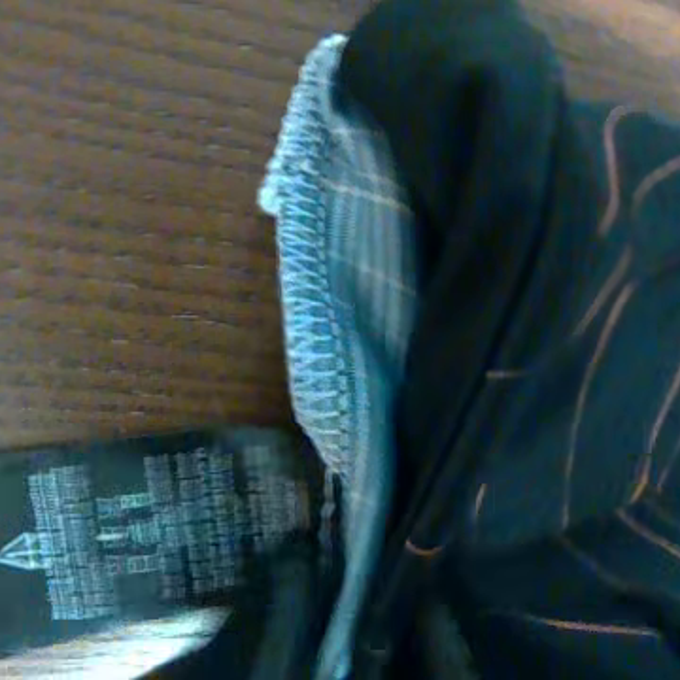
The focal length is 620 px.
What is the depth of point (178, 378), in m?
0.091
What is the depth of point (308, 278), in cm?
8.7
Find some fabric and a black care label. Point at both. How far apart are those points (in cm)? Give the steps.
Fabric: at (331, 197), depth ≈ 8.7 cm
Black care label: at (121, 527), depth ≈ 9.1 cm
Gap across the image ≈ 5.7 cm
Depth gap = 9.1 - 8.7 = 0.4 cm
Total distance = √(gap across the image² + depth gap²) = √(5.7² + 0.4²) = 5.7 cm
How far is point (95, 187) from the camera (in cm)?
8.3
